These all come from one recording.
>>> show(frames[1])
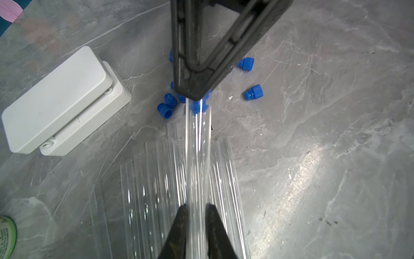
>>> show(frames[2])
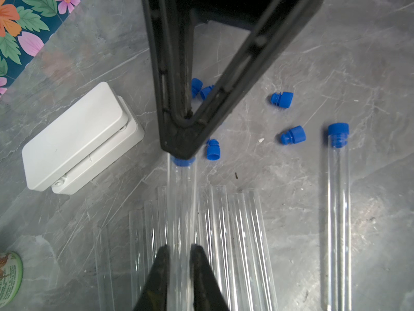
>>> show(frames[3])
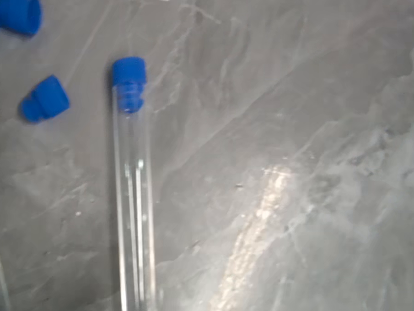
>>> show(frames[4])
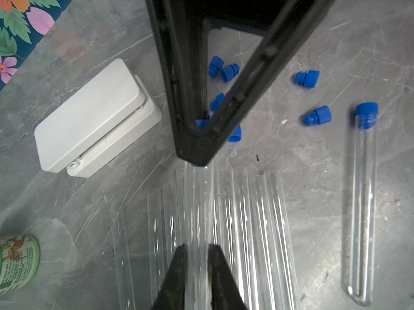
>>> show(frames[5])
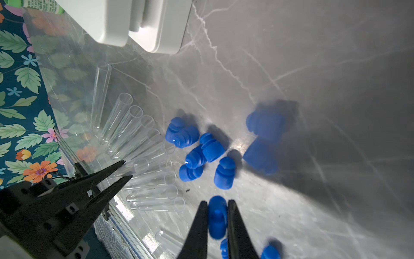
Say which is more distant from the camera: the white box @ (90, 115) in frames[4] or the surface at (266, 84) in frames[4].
That would be the white box @ (90, 115) in frames[4].
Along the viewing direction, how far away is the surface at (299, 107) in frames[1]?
Depth: 0.184 m.
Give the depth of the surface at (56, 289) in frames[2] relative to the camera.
Around 0.193 m.
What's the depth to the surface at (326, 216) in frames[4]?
Depth: 0.162 m.
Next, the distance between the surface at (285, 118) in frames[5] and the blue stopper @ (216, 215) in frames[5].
approx 0.066 m
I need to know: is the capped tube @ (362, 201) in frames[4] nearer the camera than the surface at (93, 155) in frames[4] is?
Yes
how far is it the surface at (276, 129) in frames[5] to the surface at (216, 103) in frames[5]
I get 0.046 m.
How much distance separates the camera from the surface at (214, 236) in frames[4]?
Roughly 0.181 m.
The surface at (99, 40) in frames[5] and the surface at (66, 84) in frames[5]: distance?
Looks like 0.357 m.
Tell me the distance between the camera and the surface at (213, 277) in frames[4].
Maybe 0.077 m.
